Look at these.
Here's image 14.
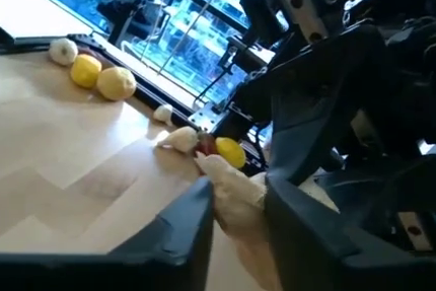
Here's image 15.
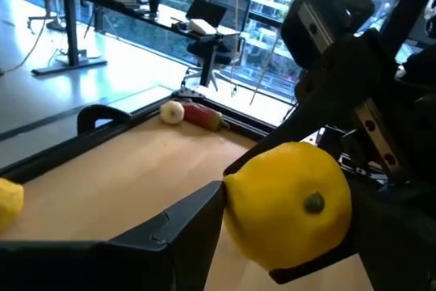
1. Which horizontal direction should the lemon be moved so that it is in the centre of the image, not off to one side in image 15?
left
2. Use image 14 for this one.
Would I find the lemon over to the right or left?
left
